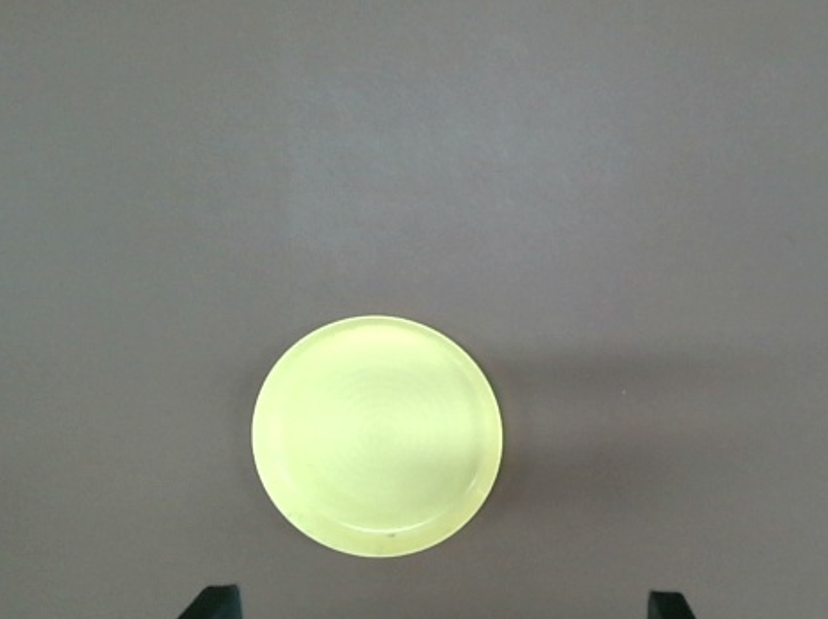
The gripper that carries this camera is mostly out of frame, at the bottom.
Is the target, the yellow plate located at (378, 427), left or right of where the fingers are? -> Left
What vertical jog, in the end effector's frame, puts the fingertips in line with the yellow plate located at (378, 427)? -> 3.8 cm down
